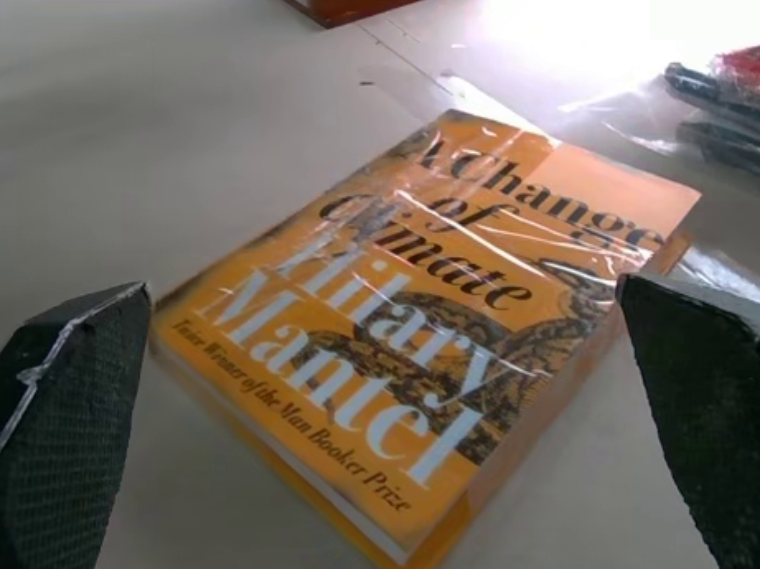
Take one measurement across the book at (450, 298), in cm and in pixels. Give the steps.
True size ≈ 13.9 cm
Edges: (331, 188), (565, 404)
Size in pixels = √((565 - 331)² + (404 - 188)²) = 318 px
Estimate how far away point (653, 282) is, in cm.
9.1
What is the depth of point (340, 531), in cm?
22.1
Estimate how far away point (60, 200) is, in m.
0.38
